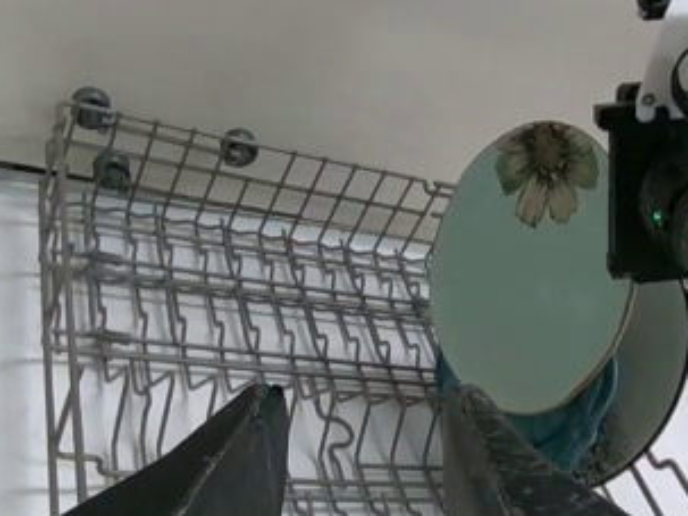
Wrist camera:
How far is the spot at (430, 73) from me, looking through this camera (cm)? 79.3
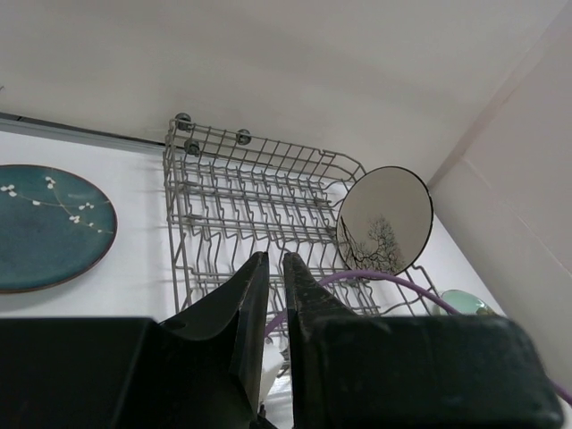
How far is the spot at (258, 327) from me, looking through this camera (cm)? 11.7
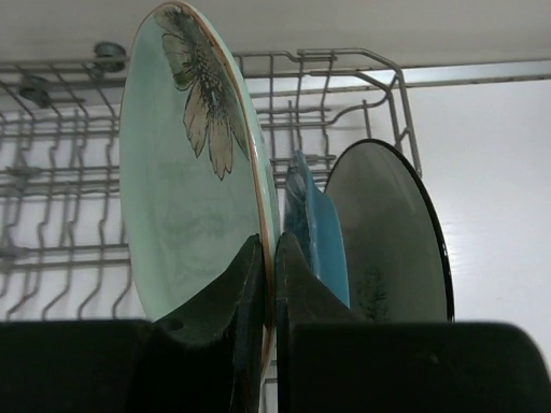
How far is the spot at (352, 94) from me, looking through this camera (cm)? 48.2
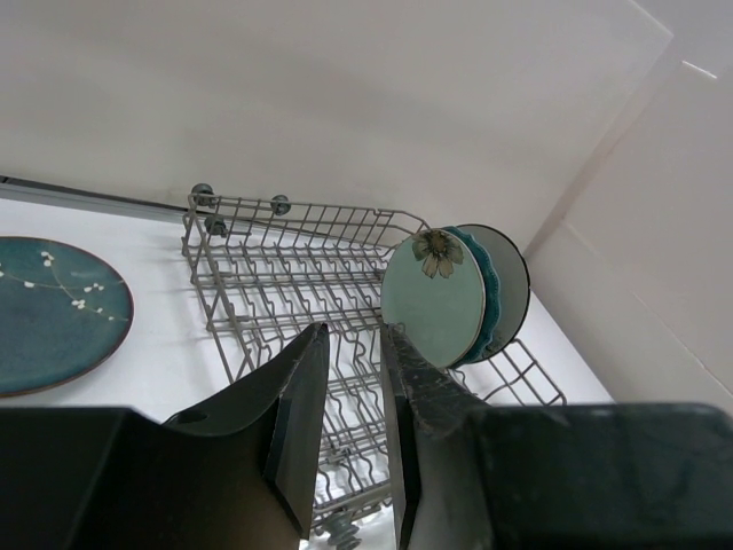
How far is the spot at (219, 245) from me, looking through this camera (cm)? 67.7
